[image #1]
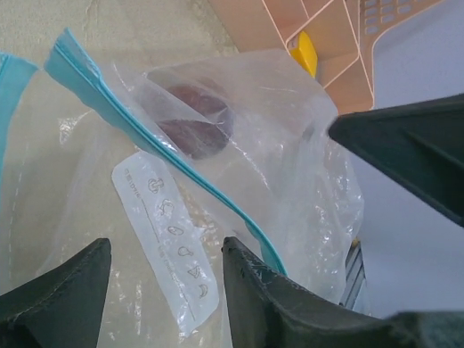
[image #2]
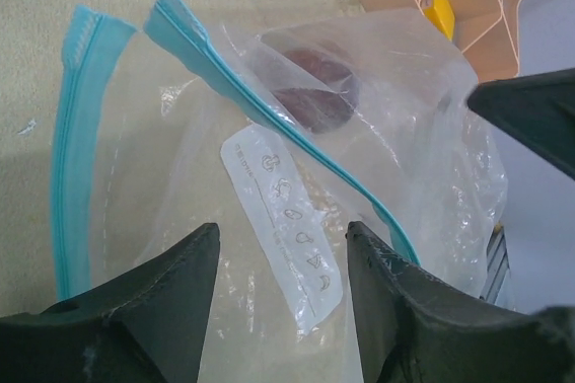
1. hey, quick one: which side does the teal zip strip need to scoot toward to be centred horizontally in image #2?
right
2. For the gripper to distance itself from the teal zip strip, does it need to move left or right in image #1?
right
